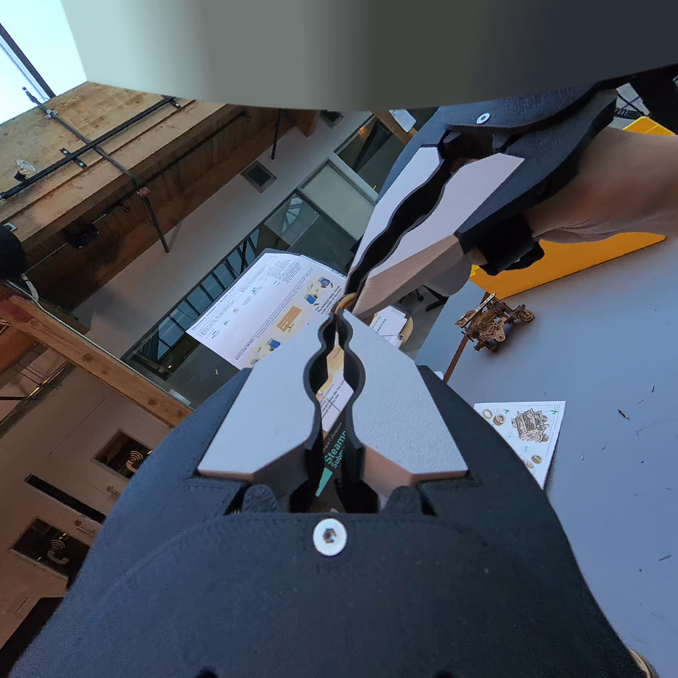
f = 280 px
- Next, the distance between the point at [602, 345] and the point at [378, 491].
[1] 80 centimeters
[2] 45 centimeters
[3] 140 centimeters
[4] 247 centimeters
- [2] 45 centimeters
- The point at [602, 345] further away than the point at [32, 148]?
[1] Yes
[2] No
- [2] No
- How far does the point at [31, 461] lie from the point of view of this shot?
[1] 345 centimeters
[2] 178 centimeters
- [1] 345 centimeters
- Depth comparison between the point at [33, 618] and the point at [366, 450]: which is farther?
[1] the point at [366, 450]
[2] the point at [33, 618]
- [2] the point at [33, 618]
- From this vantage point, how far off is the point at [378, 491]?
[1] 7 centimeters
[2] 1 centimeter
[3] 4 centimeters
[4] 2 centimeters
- [1] 7 centimeters
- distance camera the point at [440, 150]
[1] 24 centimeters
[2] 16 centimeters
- [2] 16 centimeters
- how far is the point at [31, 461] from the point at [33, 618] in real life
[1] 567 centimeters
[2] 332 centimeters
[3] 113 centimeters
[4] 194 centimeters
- [2] 332 centimeters
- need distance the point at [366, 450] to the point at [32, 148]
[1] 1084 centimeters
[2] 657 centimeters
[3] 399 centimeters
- [3] 399 centimeters
